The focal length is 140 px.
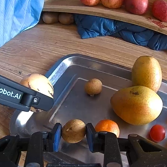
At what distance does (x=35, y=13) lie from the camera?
0.395 meters

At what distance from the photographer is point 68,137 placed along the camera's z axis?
12.7cm

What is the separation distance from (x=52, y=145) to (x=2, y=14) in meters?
0.390

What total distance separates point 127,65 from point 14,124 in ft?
0.791

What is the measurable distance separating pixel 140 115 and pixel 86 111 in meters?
0.084

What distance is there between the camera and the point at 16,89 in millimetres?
93

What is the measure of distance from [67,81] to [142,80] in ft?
0.428

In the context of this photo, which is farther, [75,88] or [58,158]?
[75,88]

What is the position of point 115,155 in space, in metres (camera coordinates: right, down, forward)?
(0.018, 0.038, 0.064)

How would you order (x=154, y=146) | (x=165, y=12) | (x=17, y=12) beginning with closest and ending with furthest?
1. (x=154, y=146)
2. (x=165, y=12)
3. (x=17, y=12)

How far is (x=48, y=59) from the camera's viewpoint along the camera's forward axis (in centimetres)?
29.7

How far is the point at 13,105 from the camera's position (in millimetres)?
94

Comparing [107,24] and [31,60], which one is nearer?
[31,60]

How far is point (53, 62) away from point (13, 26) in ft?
0.743

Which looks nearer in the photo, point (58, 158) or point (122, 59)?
point (58, 158)

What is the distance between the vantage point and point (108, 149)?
0.234 feet

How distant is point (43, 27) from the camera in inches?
16.42

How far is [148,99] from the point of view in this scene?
15.5 centimetres

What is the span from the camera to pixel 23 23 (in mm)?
390

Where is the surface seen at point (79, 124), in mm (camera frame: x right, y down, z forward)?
(-4, 40, 131)

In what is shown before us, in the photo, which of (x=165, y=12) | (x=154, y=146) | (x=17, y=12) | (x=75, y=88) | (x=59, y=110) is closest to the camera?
(x=154, y=146)

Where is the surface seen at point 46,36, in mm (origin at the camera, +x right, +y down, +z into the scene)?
(-104, -137, 371)

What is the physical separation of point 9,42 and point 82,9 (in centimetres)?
24.0
